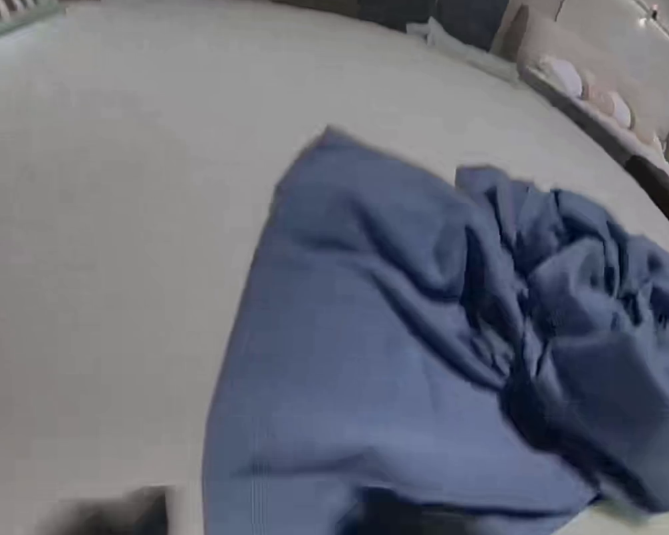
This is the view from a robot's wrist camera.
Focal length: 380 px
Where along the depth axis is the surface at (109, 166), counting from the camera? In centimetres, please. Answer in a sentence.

The estimated depth of the surface at (109, 166) from the camera is 21.7 centimetres.

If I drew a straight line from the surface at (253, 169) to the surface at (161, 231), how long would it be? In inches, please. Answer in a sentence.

The segment joining the surface at (253, 169) and the surface at (161, 231) has a length of 3.4 inches.

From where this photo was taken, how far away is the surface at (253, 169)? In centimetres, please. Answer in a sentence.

The range from the camera to the surface at (253, 169) is 24.6 centimetres.

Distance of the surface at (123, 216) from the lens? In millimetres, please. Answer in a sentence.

The z-distance from the camera to the surface at (123, 216) is 185 millimetres.

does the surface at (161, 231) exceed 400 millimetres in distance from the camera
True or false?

False.

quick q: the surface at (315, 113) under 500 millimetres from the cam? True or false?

True.

